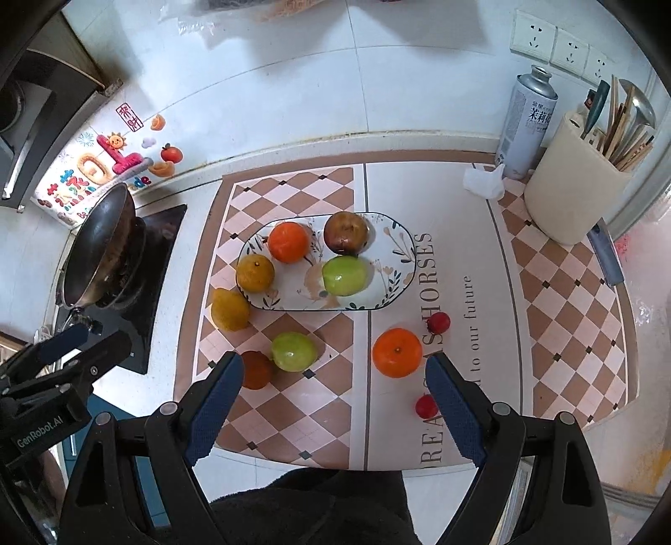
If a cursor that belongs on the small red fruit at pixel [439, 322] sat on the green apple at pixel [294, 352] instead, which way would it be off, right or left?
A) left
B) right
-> A
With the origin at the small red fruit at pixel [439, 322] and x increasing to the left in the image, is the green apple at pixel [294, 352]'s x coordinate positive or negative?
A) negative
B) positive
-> B
